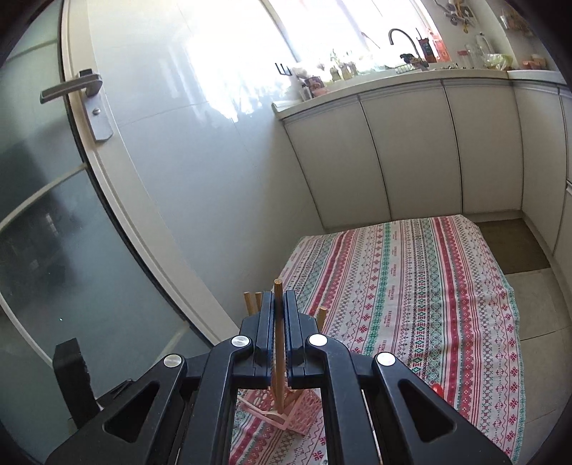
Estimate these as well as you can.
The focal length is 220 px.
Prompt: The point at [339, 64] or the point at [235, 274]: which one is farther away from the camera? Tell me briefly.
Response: The point at [339, 64], I'd say.

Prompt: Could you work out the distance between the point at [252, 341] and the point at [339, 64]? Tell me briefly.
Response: It comes to 1.664 m.

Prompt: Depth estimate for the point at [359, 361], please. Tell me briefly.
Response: About 0.068 m.

